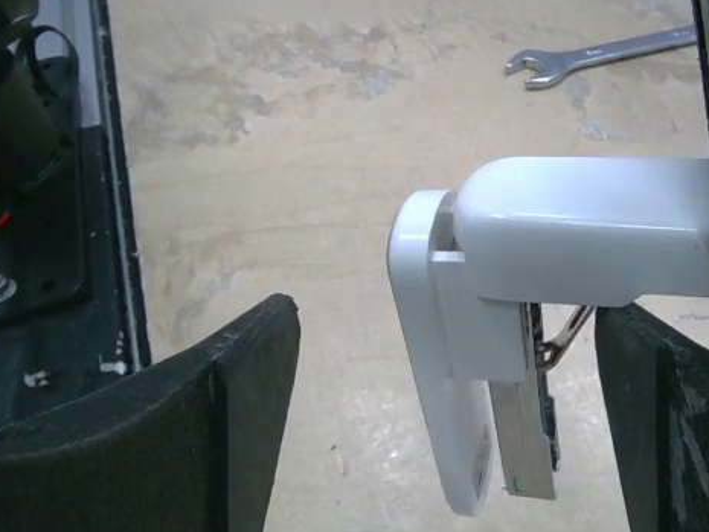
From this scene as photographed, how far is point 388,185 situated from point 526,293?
223 mm

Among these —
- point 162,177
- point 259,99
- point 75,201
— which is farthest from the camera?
point 259,99

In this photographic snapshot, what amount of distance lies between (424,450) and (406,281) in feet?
0.44

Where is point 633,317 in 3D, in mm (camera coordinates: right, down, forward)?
(52, 10, 118)

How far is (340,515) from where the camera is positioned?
24.6 centimetres

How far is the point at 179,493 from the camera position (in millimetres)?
91

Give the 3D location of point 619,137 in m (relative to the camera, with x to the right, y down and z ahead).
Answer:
(0.147, -0.071, 0.348)

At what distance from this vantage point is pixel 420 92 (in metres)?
0.39

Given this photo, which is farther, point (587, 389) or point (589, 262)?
point (587, 389)

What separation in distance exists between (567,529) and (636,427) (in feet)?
0.45

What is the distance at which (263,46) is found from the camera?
0.44 metres

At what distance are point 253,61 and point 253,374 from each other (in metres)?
0.35

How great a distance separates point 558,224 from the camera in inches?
4.71

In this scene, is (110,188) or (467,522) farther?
(110,188)

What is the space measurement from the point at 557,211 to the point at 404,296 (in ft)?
0.13

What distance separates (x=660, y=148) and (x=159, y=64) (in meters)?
0.31

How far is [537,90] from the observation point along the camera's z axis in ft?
1.25

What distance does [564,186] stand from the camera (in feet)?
0.41

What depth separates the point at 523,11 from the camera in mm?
437

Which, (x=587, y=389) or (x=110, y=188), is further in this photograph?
(x=110, y=188)

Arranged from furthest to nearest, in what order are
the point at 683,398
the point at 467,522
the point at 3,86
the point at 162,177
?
the point at 162,177
the point at 3,86
the point at 467,522
the point at 683,398

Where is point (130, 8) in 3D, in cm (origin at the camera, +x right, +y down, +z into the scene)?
(-15.8, -18.4, 49.2)

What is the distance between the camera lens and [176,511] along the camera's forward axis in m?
0.09
